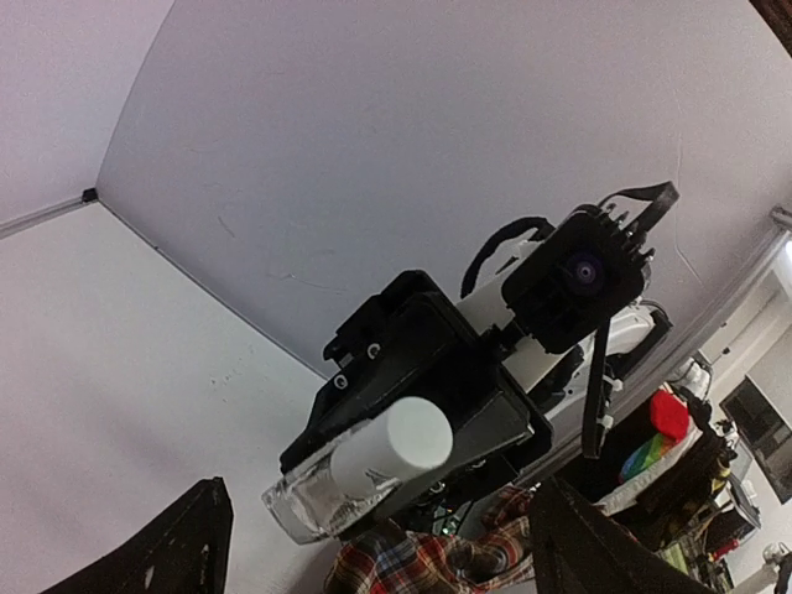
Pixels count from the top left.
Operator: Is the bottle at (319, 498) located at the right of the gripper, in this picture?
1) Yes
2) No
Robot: 2)
